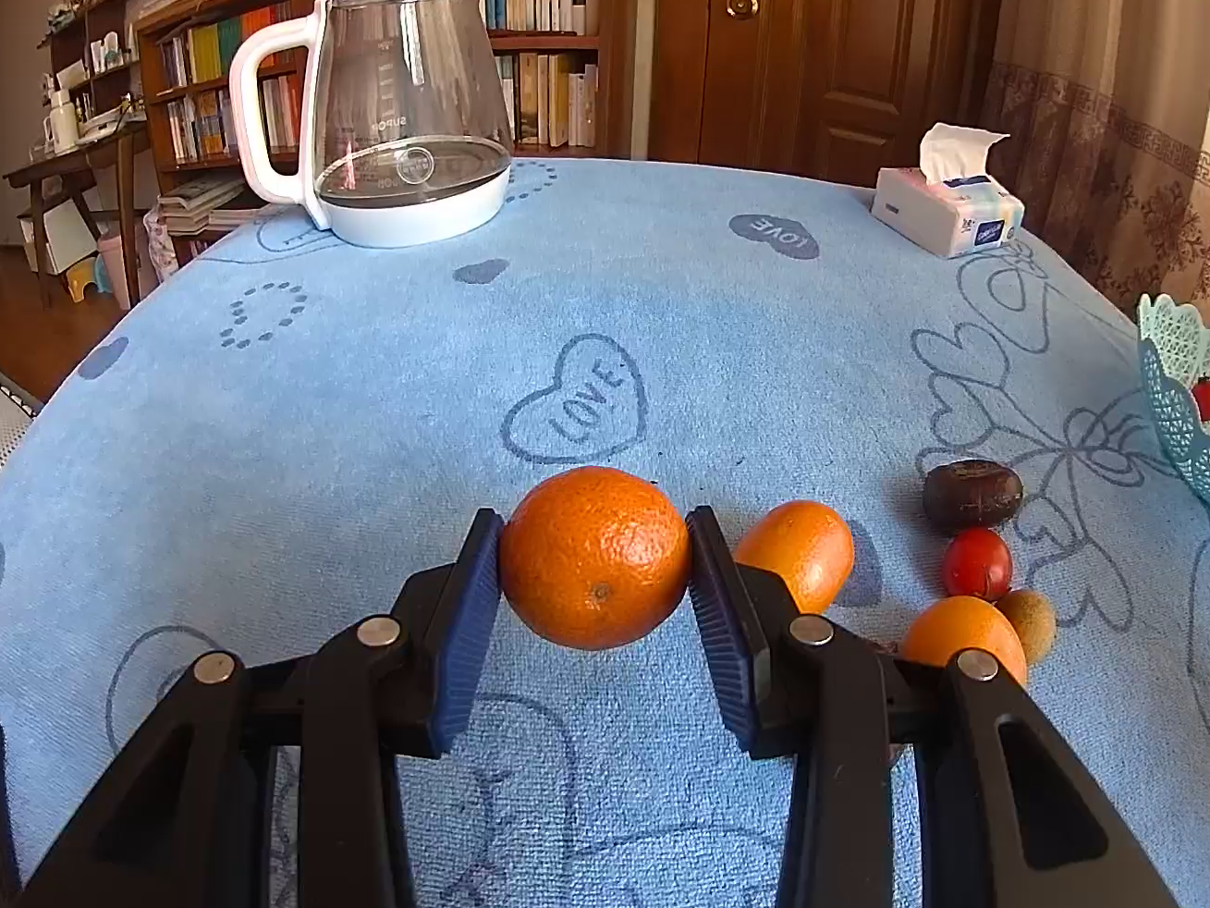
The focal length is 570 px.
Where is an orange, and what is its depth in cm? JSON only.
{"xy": [592, 561], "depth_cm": 10.0}
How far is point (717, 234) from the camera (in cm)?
38.4
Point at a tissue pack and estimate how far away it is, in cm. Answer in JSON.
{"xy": [961, 215], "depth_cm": 36.5}
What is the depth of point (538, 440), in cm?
22.1
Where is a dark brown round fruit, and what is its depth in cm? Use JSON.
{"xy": [967, 495], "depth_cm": 16.7}
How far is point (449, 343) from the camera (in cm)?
26.9
